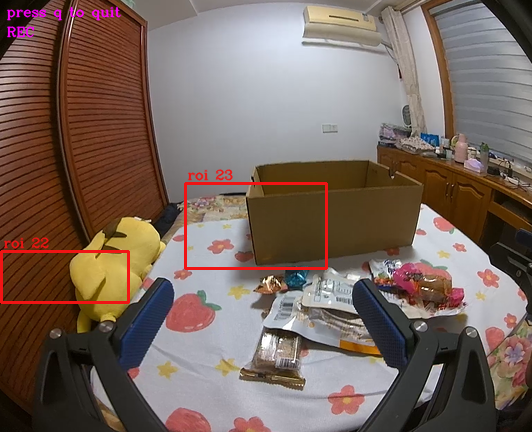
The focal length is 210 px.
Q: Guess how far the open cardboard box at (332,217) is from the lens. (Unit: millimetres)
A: 312
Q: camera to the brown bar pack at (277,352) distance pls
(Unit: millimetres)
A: 178
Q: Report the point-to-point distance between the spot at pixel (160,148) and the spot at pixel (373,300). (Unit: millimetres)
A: 2392
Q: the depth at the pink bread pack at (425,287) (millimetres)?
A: 210
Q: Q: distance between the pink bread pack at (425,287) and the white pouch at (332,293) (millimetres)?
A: 134
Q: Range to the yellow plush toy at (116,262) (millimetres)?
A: 521
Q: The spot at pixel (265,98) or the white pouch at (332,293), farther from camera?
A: spot at pixel (265,98)
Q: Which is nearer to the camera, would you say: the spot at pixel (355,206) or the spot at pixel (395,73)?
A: spot at pixel (355,206)
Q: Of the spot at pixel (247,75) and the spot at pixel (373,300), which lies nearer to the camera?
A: spot at pixel (373,300)
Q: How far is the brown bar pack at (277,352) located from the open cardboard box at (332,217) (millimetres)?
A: 208
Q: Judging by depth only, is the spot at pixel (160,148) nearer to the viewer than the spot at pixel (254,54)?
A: No.
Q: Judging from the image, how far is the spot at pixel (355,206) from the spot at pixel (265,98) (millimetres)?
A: 1969
